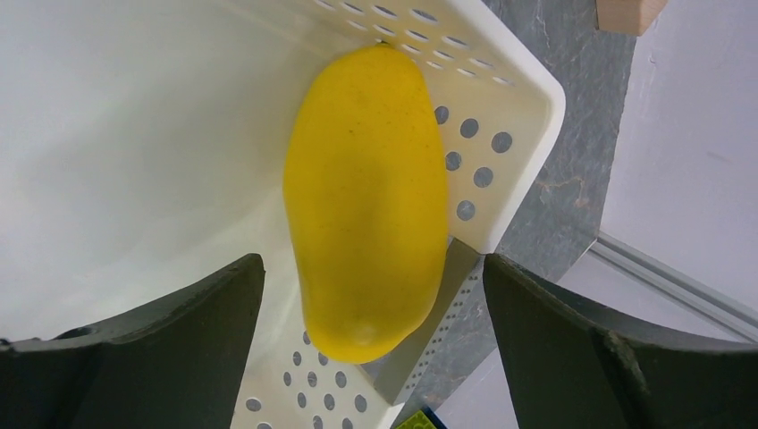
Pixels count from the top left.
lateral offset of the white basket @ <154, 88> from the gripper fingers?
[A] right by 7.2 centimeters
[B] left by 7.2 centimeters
B

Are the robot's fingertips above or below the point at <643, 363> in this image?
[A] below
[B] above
B

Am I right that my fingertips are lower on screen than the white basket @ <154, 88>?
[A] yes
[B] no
A

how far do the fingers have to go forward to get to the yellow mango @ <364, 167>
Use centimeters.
0.9 centimeters

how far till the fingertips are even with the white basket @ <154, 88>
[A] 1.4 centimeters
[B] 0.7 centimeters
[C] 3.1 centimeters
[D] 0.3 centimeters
C

